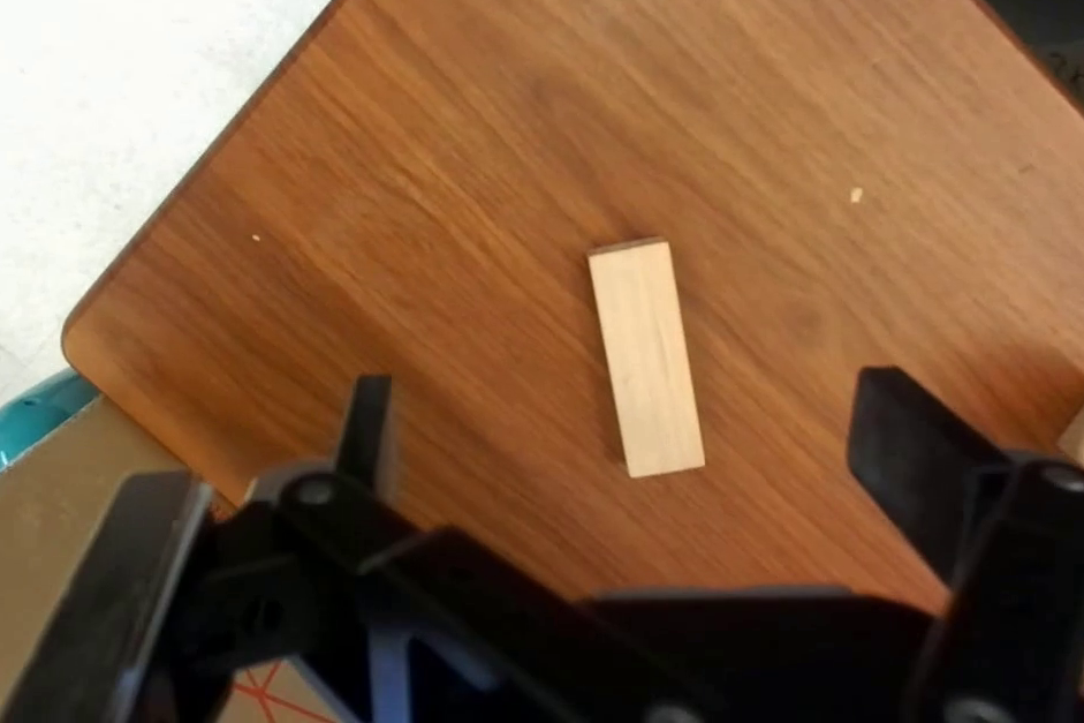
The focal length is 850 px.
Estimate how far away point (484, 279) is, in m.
0.332
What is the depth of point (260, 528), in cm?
11.3
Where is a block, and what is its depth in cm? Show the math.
Location: (635, 286)
Edge pixels: (627, 243), (667, 472)
Apparent size = √((667 - 627)² + (472 - 243)²) = 232 px
Physical size ≈ 9.1 cm
Depth = focal length · physical size / apparent size = 850 · 9.1 / 232 = 33.3 cm
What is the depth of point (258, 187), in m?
0.332
